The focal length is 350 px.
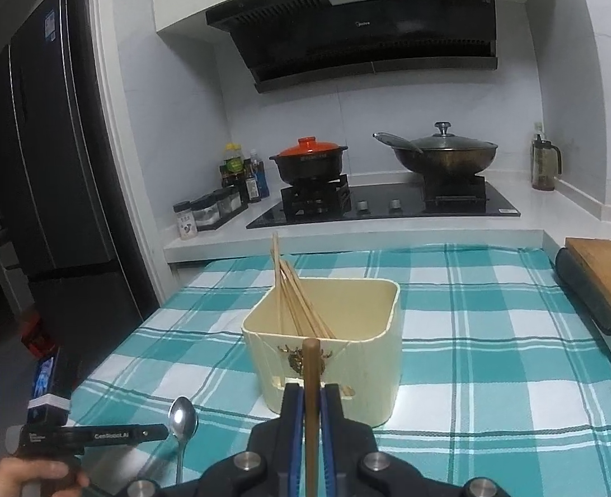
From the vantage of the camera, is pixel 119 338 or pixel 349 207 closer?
pixel 349 207

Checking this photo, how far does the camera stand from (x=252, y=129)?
1373 millimetres

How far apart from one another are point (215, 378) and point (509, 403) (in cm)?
40.2

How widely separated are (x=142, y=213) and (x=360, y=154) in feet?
2.681

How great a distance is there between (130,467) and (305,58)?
4.019 ft

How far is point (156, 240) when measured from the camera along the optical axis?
37.73 inches

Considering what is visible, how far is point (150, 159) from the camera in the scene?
946 mm

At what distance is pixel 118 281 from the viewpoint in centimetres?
101.5

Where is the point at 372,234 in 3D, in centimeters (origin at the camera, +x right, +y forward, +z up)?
(15.5, 78.6, 3.5)

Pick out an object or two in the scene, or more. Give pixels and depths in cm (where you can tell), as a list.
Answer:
- dark fridge [36, 165]: 97.9 cm
- wok [444, 151]: 82.7 cm
- wooden chopstick [311, 452]
- red-lidded pot [310, 160]: 101.1 cm
- cream utensil box [324, 346]

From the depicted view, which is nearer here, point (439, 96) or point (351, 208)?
point (351, 208)

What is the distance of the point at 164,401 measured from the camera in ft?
1.413

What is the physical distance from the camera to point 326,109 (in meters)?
1.262

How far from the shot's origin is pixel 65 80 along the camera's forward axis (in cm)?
79.0

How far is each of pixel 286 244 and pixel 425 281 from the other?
37.0 centimetres

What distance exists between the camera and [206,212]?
1053 mm

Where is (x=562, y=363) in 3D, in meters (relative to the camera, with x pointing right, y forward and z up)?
(0.348, 0.349, -0.140)

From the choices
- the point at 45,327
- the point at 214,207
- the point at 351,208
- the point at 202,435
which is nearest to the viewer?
the point at 202,435
